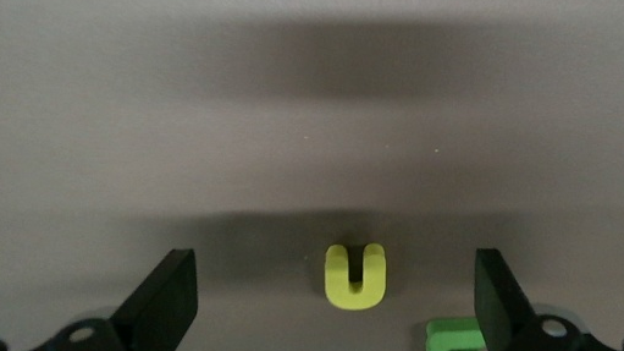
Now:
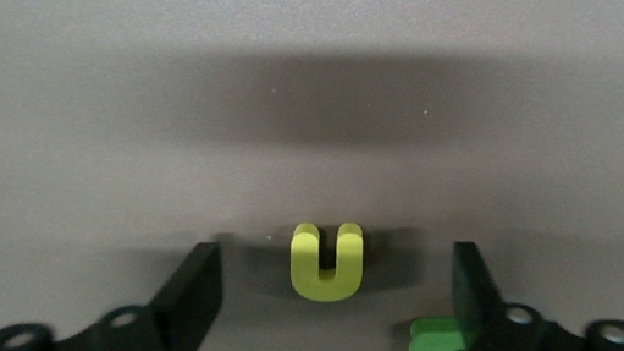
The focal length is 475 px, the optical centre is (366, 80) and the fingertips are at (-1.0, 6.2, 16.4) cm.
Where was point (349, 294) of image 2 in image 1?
[375, 302]
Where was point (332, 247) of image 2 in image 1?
[359, 263]
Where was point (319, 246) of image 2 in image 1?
[348, 263]
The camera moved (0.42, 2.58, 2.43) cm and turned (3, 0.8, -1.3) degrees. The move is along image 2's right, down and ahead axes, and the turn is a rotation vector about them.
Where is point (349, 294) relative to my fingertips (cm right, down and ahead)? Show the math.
Same point in image 1: (375, 302)
Lens distortion: small
Without the rotation = (375, 302) rotated by (-3, -0.8, 1.3) degrees = (363, 333)
Disparity in y = 333 - 294 = 39 px
Pixels from centre = 333 - 80 = 253 px
Depth = (focal length * move down - pixels from centre * move ahead) / disparity = (475 * 2.58 - 253 * 2.43) / 39 = (1225.5 - 614.79) / 39 = 610.71 / 39 = 15.7 cm
Right of the camera = (x - centre x) * depth / focal length = (349 - 366) * 15.7 / 475 = -0.6 cm
Down from the camera = (y - centre y) * depth / focal length = (294 - 80) * 15.7 / 475 = 7.1 cm
From the fingertips = (right, down, depth) - fingertips = (-0.6, 7.1, 15.7) - (-1.0, 6.2, 16.4) = (0.4, 0.9, -0.7) cm
Would the fingertips close on that exact spot? yes
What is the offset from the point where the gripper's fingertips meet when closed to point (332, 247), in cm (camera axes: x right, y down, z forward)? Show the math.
Same point in image 1: (359, 263)
Lens distortion: small
Without the rotation = (359, 263) rotated by (-3, -0.8, 1.3) degrees = (348, 292)
Disparity in y = 292 - 247 = 45 px
Pixels from centre = 292 - 80 = 212 px
Depth = (focal length * move down - pixels from centre * move ahead) / disparity = (475 * 2.58 - 212 * 2.43) / 45 = (1225.5 - 515.16) / 45 = 710.34 / 45 = 15.8 cm
Right of the camera = (x - centre x) * depth / focal length = (332 - 366) * 15.8 / 475 = -1.1 cm
Down from the camera = (y - centre y) * depth / focal length = (247 - 80) * 15.8 / 475 = 5.6 cm
From the fingertips = (right, down, depth) - fingertips = (-1.1, 5.6, 15.8) - (-1.0, 6.2, 16.4) = (-0.1, -0.6, -0.6) cm
Would the fingertips close on that exact spot? yes
